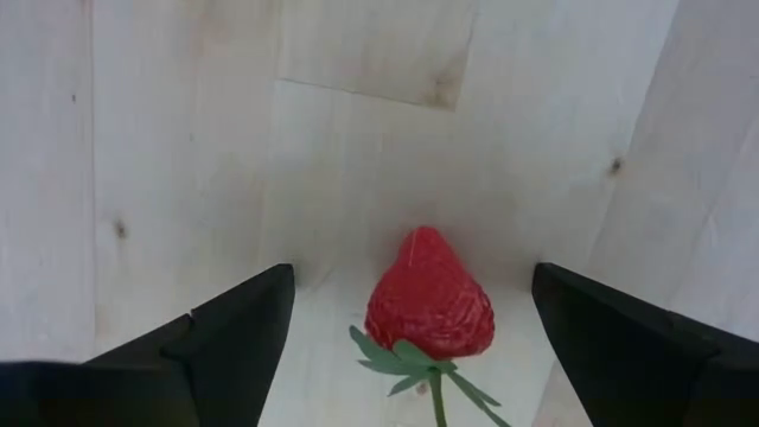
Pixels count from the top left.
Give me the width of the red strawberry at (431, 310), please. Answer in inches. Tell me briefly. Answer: For the red strawberry at (431, 310), the width is 1.0 in.
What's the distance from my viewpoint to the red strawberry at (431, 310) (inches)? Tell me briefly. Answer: In this image, the depth of the red strawberry at (431, 310) is roughly 3.3 in.
